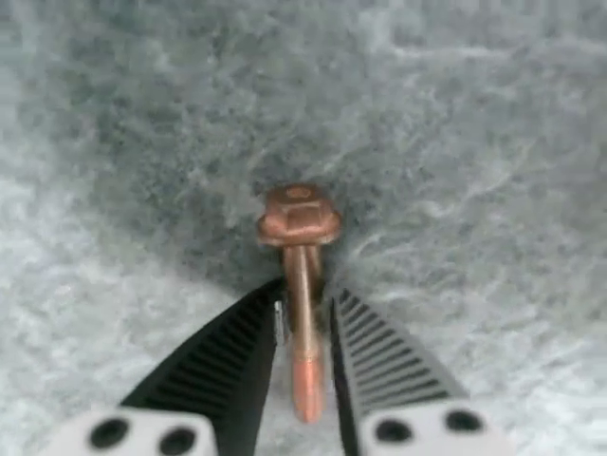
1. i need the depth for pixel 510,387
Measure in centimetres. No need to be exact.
About 13 cm.
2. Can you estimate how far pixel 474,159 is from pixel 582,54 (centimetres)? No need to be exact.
About 3 cm.
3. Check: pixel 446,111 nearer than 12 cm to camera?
Yes.
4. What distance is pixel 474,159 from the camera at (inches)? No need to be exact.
About 4 in.
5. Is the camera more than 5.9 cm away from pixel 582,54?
Yes.
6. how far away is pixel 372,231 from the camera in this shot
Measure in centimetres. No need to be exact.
About 10 cm.
